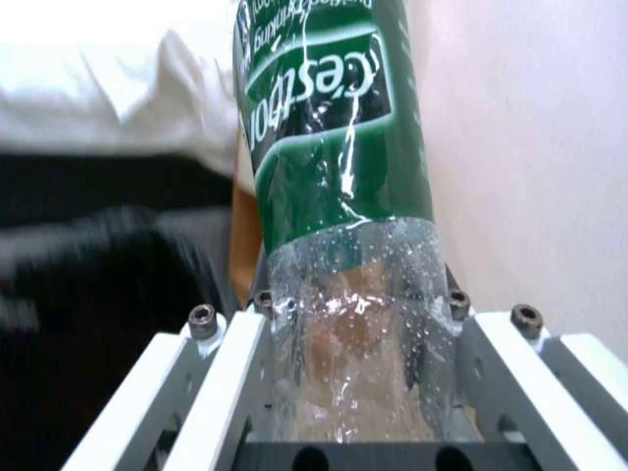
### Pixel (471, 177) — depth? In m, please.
0.798 m

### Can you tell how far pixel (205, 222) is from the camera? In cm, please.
92.7 cm

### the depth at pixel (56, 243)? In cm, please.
66.6 cm

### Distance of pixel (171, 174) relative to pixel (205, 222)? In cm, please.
15.3 cm

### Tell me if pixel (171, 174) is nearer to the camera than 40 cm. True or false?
false

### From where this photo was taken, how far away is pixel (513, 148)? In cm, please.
73.4 cm

